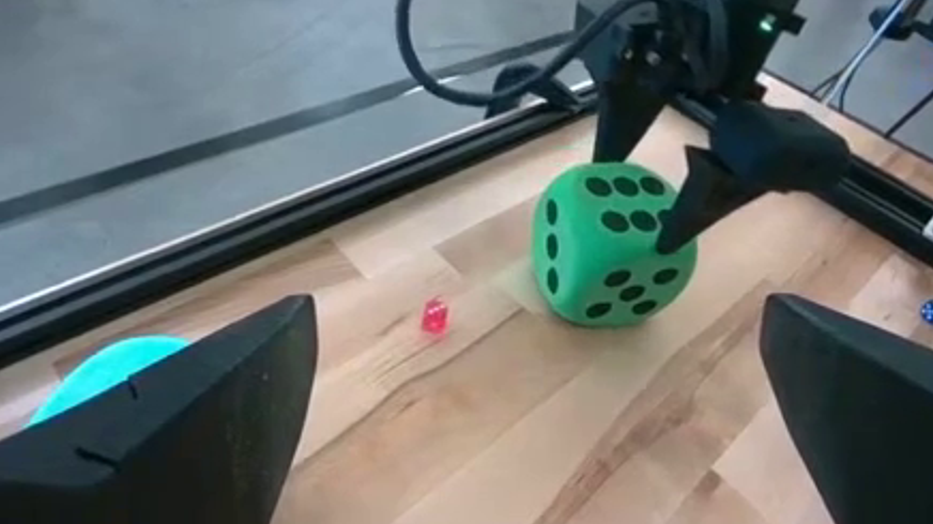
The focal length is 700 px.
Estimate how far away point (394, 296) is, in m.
0.44
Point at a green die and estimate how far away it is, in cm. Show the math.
Position in the image: (610, 279)
Edge pixels: (614, 163), (614, 326)
Size in pixels = 326 - 163 = 163 px
True size: about 10.3 cm
Distance from the camera = focal length * true size / size in pixels = 700 * 10.3 / 163 = 44.2 cm
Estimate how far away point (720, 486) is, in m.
0.38
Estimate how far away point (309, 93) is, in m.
2.11
